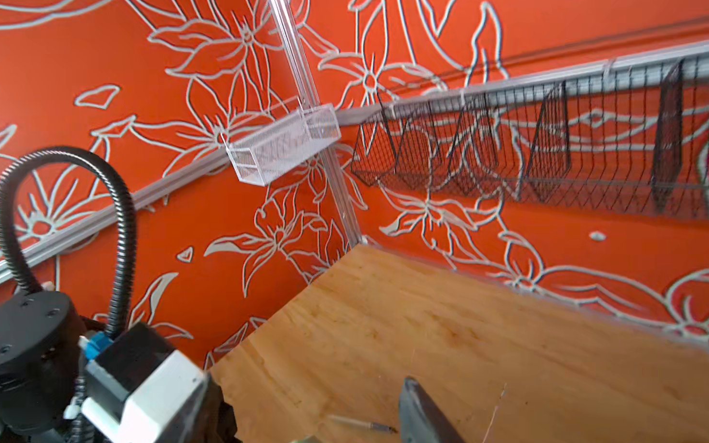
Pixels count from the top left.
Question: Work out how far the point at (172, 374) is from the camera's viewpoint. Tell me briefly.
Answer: 14.2 cm, roughly.

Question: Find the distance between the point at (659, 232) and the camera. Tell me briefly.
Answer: Around 54.5 cm.

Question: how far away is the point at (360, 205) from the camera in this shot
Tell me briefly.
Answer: 101.1 cm.

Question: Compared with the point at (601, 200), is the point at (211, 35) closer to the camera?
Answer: no

